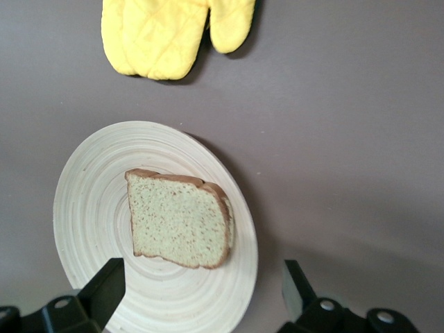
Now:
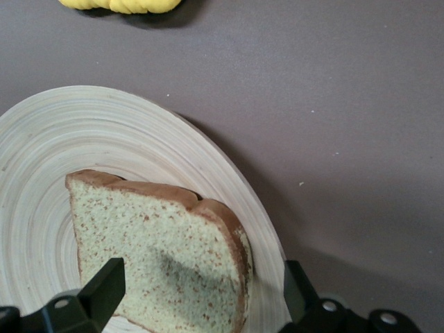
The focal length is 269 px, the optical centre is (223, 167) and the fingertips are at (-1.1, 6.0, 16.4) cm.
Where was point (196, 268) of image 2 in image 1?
[202, 220]
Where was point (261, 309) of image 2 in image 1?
[239, 248]
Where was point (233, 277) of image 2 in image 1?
[221, 222]
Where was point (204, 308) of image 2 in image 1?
[207, 243]
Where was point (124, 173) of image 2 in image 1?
[159, 170]
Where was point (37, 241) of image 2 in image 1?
[102, 215]
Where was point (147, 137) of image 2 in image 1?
[173, 148]
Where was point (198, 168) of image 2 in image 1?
[202, 166]
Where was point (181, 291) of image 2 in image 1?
[194, 234]
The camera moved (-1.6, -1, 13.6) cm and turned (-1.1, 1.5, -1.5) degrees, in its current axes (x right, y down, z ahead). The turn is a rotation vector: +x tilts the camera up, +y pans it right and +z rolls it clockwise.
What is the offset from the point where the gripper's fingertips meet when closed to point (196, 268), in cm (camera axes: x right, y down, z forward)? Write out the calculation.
In image 1: (202, 220)
Lens distortion: small
Corrected for the turn = (202, 220) rotated by (1.1, -1.5, 1.5) degrees = (194, 214)
Shift in y = 214 - 268 = -54 px
Pixels from centre = 214 - 167 = 47 px
Depth = (focal length · move down - pixels from centre · move ahead) / shift = (269 · (-1) - 47 · 13.6) / (-54) = (-269 - 639.2) / (-54) = -908.2 / (-54) = 16.8 cm
Right of the camera = (x - centre x) · depth / focal length = (196 - 223) · 16.8 / 269 = -1.7 cm
Down from the camera = (y - centre y) · depth / focal length = (268 - 167) · 16.8 / 269 = 6.3 cm
Offset = (right, down, depth) - fingertips = (-1.7, 6.3, 16.8) - (-1.1, 6.0, 16.4) = (-0.6, 0.3, 0.4) cm
Would closing now pinch that exact spot? yes
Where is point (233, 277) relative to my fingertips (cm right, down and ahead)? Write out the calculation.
In image 1: (221, 222)
Lens distortion: small
Corrected for the turn = (221, 222) rotated by (1.1, -1.5, 1.5) degrees = (213, 217)
Shift in y = 217 - 277 = -60 px
Pixels from centre = 217 - 167 = 50 px
Depth = (focal length · move down - pixels from centre · move ahead) / shift = (269 · (-1) - 50 · 13.6) / (-60) = (-269 - 680) / (-60) = -949 / (-60) = 15.8 cm
Right of the camera = (x - centre x) · depth / focal length = (233 - 223) · 15.8 / 269 = 0.6 cm
Down from the camera = (y - centre y) · depth / focal length = (277 - 167) · 15.8 / 269 = 6.5 cm
Offset = (right, down, depth) - fingertips = (0.6, 6.5, 15.8) - (-1.1, 6.0, 16.4) = (1.7, 0.5, -0.6) cm
Would closing now pinch that exact spot? yes
